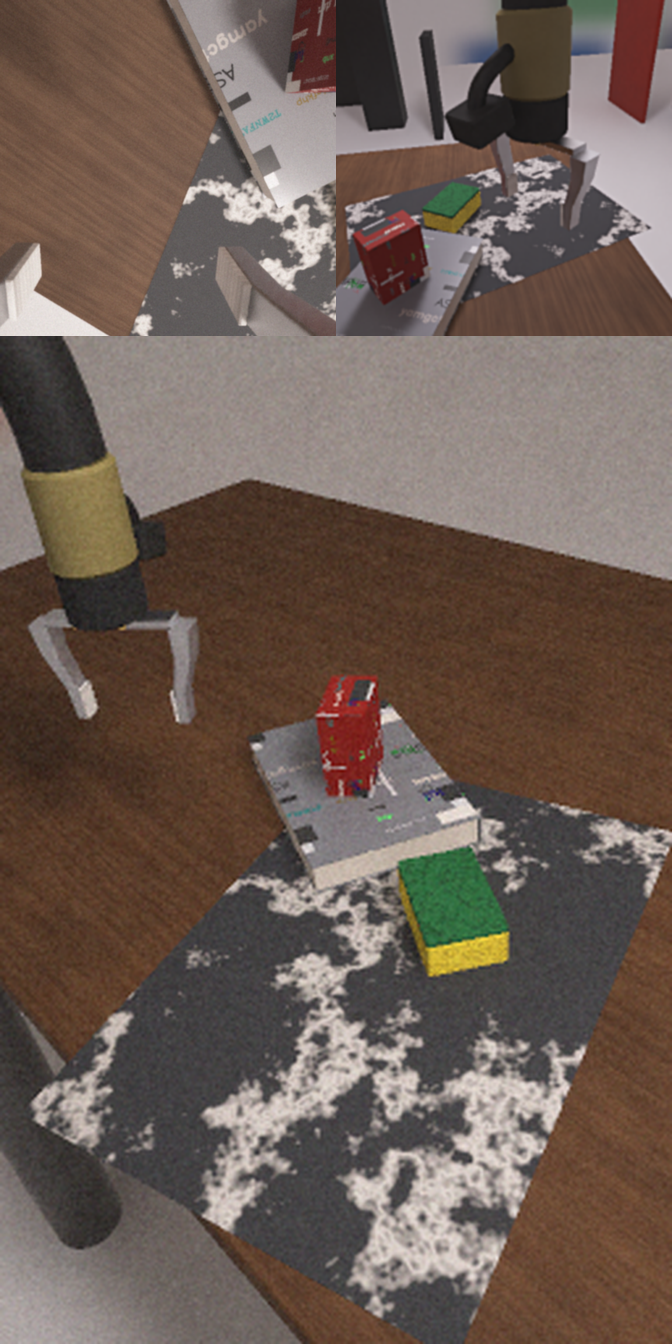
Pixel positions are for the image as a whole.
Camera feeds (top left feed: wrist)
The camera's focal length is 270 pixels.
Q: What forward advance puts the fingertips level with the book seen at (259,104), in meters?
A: About 0.121 m along the axis.
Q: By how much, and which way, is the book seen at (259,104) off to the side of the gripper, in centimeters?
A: For the book seen at (259,104): 10.0 cm right.
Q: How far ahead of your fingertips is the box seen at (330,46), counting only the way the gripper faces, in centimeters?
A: About 7.6 cm.
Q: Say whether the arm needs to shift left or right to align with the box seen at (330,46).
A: Right, that's it.
